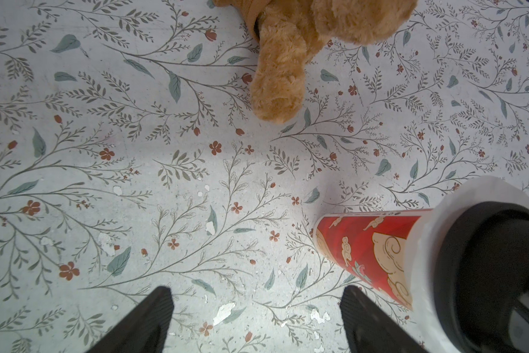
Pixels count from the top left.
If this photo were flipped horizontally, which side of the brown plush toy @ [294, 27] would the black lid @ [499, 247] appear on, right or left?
left
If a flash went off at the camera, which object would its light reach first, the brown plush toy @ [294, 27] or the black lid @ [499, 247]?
the black lid
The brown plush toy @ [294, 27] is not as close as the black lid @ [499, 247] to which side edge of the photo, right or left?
right
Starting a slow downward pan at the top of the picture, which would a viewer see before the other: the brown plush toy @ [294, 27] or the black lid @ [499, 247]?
the brown plush toy
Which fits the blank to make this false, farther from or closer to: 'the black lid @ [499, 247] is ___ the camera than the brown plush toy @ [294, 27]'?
farther from
